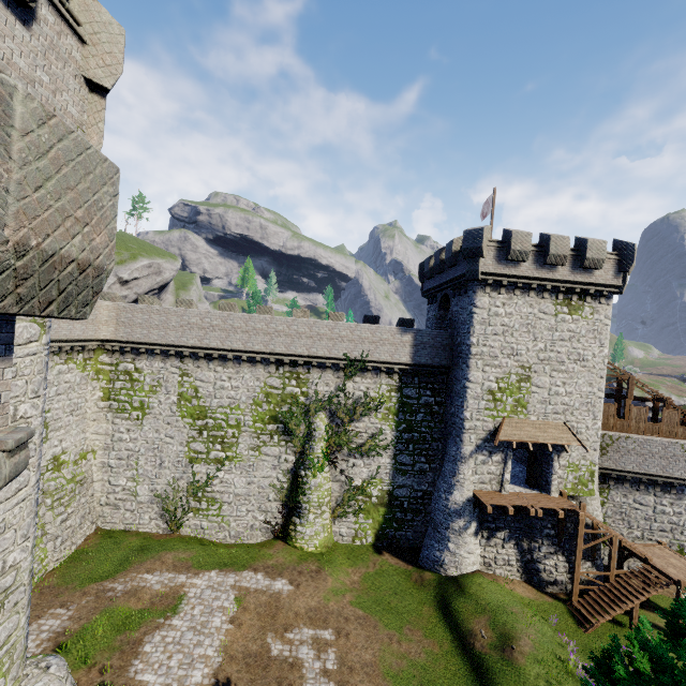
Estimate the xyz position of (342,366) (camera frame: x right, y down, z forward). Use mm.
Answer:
(-39, 1664, 24766)

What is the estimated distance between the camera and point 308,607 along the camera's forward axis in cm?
1919

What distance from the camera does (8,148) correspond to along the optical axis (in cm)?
264

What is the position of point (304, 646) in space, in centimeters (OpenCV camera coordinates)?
(-188, 1505, 1698)

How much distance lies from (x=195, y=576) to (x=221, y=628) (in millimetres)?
4156

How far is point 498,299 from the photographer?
22.8 meters

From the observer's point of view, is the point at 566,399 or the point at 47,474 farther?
the point at 566,399

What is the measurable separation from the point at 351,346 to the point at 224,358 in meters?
9.09

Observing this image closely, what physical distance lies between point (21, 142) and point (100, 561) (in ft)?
84.9

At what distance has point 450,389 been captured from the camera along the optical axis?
2497 cm

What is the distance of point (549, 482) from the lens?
23.1 m

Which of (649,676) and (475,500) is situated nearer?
(649,676)

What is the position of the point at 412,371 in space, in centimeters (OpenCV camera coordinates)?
(506, 208, 2512)

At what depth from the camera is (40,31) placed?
294 inches

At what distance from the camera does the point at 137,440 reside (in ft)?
79.5

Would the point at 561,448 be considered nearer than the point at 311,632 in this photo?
No

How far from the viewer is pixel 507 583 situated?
69.9 feet

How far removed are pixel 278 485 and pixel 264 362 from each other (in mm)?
8956

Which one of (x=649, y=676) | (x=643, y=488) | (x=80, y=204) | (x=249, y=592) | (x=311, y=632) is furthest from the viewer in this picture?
(x=643, y=488)

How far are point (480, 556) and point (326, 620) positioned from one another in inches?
435

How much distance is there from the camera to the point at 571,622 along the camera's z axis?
66.8 ft

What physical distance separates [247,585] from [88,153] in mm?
23287

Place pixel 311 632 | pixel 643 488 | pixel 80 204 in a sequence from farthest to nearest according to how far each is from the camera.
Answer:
pixel 643 488
pixel 311 632
pixel 80 204
